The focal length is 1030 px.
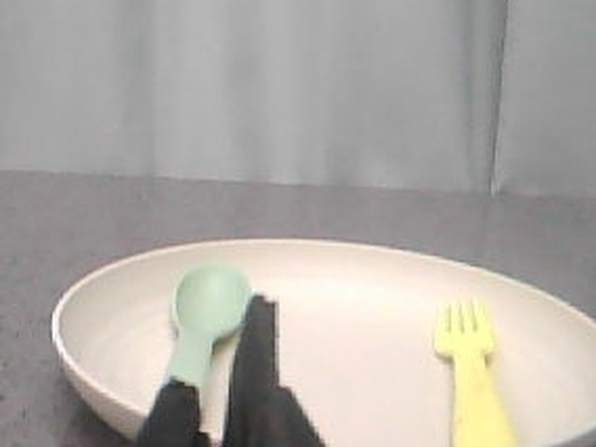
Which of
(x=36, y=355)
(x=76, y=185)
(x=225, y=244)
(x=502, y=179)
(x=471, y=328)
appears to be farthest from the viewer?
(x=502, y=179)

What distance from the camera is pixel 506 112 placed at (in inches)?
30.87

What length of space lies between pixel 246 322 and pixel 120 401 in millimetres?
207

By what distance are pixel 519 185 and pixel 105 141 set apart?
318mm

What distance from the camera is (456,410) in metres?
0.39

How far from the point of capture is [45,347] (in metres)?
0.45

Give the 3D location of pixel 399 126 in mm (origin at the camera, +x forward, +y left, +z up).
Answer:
(784, -77, 73)

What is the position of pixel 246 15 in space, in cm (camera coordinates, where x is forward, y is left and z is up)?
(75.2, 3.8, 15.2)

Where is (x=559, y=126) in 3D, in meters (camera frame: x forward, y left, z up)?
(0.791, -0.196, 0.073)

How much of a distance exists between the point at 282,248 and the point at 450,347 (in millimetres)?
103

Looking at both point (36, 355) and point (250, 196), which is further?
point (250, 196)

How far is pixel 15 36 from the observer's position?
0.74 metres

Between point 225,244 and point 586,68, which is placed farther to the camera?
point 586,68

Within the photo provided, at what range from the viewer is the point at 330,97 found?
2.537 ft

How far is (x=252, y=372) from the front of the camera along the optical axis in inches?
4.83

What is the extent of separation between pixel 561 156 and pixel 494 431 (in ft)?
1.52

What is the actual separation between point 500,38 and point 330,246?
324 millimetres

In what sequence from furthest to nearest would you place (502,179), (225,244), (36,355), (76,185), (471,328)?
(502,179) > (76,185) > (225,244) > (471,328) > (36,355)

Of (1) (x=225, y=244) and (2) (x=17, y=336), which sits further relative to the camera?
(1) (x=225, y=244)

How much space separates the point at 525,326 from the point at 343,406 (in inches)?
3.97

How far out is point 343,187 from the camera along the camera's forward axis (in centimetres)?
78.6

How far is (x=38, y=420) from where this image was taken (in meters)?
0.38

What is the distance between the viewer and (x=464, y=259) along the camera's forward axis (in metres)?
0.63
